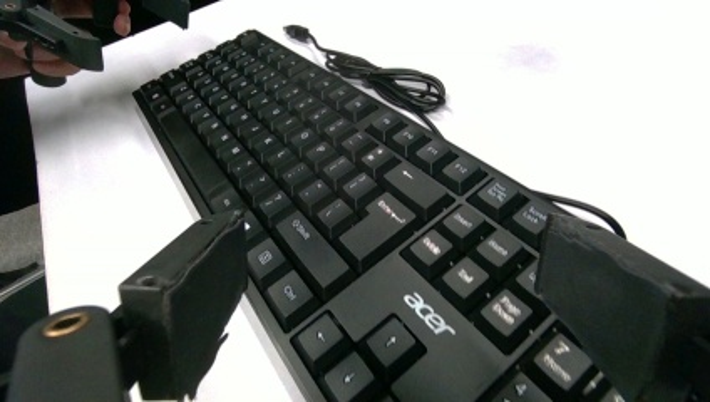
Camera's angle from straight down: 43 degrees
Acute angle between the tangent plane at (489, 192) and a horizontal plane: 3 degrees
